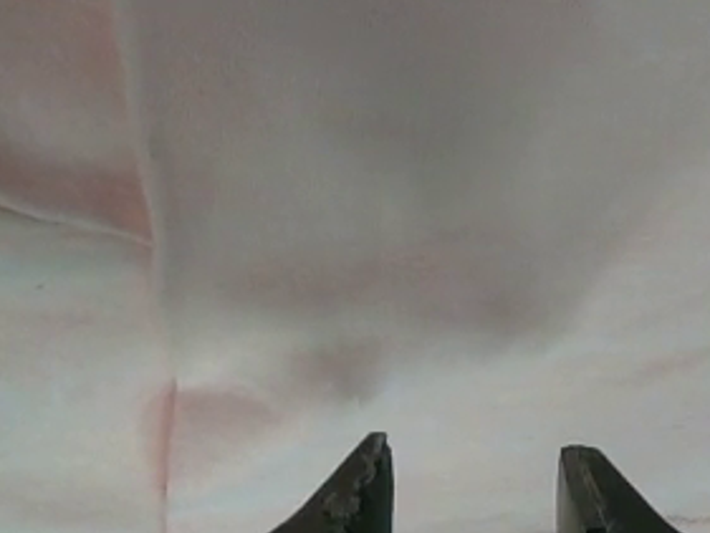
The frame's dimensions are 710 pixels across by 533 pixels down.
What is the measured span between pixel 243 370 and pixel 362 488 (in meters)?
0.047

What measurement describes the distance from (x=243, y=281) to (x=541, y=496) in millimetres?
88

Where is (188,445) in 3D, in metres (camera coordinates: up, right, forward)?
(-0.031, -0.028, 0.175)

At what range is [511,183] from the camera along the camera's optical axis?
0.138 m

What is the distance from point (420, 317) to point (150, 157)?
0.051 m

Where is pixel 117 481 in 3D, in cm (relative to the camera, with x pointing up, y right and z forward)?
(-3.9, -4.3, 18.6)

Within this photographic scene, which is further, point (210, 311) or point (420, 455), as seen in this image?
point (420, 455)

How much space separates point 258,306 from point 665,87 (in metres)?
0.067

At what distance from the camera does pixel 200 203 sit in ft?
0.444

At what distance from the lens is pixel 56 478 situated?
18.4cm

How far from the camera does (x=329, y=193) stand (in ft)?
0.447

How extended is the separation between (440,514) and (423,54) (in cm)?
10.9

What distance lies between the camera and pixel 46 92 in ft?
0.404

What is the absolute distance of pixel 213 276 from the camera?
0.480 ft

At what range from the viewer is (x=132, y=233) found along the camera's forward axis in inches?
5.47

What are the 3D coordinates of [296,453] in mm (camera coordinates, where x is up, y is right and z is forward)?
(-33, -10, 175)

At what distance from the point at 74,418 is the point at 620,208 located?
94 mm

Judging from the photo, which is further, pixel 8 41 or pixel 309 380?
pixel 309 380

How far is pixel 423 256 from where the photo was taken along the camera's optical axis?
14.8cm

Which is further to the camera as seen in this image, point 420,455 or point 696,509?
point 696,509

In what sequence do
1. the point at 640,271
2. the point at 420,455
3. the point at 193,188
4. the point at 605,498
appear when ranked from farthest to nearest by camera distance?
the point at 420,455 → the point at 640,271 → the point at 193,188 → the point at 605,498

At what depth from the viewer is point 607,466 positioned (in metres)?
0.127

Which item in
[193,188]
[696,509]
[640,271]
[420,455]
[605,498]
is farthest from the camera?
[696,509]
